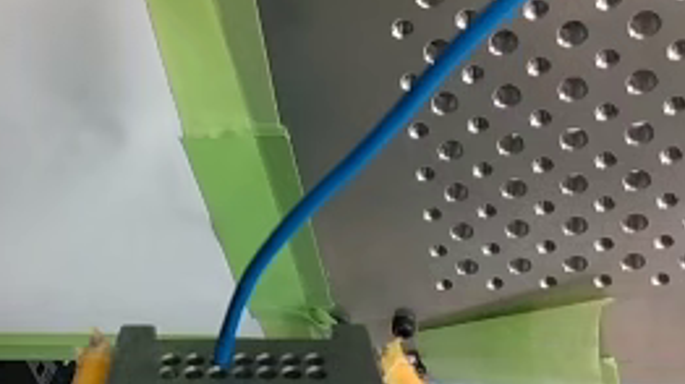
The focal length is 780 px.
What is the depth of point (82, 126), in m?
0.33
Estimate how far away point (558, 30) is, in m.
0.25
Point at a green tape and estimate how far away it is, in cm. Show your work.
Location: (526, 353)
Endpoints: (430, 373), (596, 352)
Apparent size = √((596 − 430)² + (373 − 352)²) = 167 px
True size ≈ 7.3 cm
Depth = focal length × true size ÷ apparent size = 780 × 7.3 ÷ 167 = 34.1 cm
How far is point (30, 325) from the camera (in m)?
0.45
